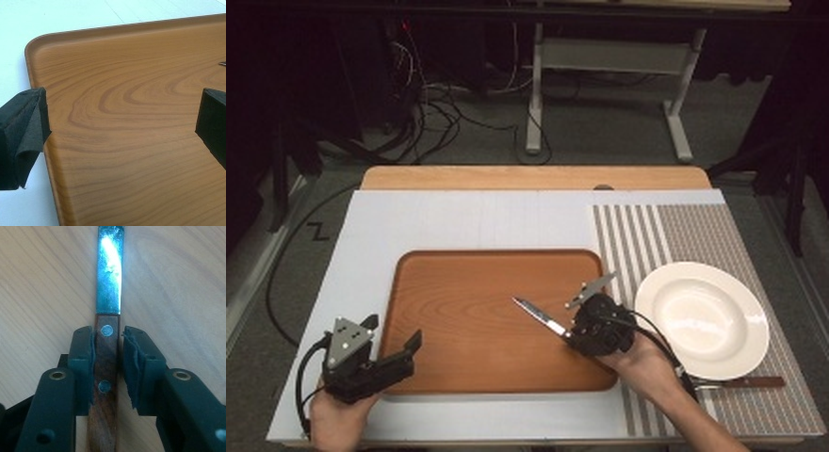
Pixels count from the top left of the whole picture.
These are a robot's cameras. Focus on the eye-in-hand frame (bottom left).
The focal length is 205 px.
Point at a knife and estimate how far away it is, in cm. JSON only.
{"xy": [107, 311], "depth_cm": 9.7}
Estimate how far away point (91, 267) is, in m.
0.118
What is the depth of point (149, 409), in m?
0.080
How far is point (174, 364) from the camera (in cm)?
10.9
